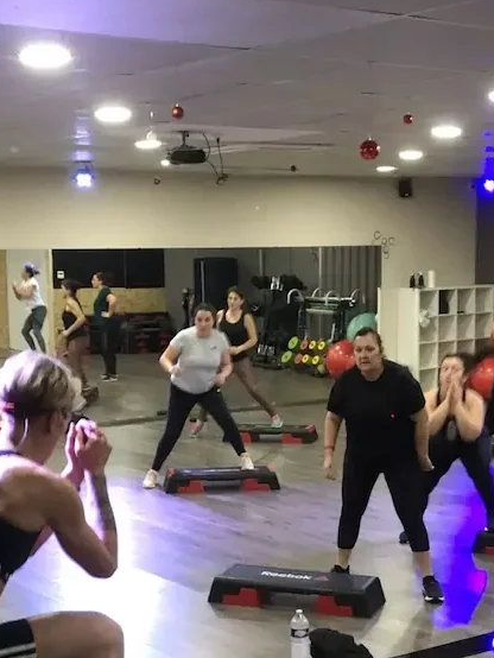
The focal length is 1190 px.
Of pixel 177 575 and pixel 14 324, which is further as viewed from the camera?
pixel 14 324

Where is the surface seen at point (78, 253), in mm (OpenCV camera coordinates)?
(-2426, -1076, 17328)

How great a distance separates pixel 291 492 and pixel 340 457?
121 cm

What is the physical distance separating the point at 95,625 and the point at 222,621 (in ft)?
8.97

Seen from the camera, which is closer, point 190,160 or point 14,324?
point 190,160

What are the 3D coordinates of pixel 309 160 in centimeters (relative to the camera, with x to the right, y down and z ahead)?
(59, -159, 1147)

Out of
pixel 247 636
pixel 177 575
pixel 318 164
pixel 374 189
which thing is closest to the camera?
pixel 247 636

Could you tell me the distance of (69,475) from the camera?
2.70 metres

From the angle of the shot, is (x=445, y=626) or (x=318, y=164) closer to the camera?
(x=445, y=626)

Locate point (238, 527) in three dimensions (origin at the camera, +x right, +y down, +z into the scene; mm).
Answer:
(-54, 1205, 7138)

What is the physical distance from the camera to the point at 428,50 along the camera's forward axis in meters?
5.43

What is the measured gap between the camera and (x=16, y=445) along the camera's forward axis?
2.59 m

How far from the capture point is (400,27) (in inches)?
192

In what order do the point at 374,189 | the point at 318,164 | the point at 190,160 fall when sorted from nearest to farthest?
the point at 190,160 < the point at 318,164 < the point at 374,189

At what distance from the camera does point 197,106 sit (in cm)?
734

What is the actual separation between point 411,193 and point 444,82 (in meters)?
8.18

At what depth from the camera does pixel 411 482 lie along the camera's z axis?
5.50 m

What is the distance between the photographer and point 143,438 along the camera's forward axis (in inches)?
420

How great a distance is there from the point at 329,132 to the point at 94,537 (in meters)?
6.74

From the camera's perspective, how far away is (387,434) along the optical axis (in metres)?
5.37

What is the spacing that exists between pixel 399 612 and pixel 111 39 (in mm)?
2824

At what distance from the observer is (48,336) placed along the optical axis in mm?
14069

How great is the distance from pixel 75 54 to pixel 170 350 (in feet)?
10.3
